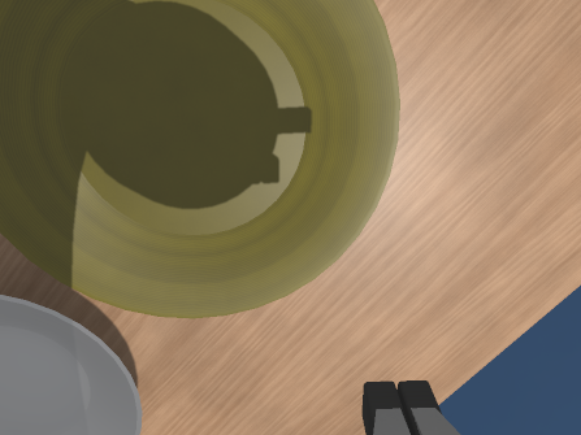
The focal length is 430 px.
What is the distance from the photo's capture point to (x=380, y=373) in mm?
304

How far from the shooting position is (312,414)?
0.313 meters

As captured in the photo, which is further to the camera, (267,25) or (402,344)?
(402,344)

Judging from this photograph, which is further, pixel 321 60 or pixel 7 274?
pixel 7 274

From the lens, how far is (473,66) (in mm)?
230

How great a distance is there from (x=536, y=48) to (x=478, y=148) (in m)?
0.059

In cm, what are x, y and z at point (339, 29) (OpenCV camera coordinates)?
(2.3, -8.9, 20.3)

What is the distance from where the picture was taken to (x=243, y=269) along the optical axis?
0.248 meters

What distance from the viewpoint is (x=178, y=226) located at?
9.59 inches

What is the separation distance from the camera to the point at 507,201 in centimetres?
26.2

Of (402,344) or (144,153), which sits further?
(402,344)

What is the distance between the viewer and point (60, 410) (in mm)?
284

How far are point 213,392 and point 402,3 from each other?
0.267 meters

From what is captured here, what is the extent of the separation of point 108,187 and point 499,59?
0.727 ft

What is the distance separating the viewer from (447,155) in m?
0.247

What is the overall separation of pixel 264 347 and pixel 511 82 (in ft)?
0.721

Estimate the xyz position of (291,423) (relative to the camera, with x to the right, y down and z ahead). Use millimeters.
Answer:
(1, 153, 315)
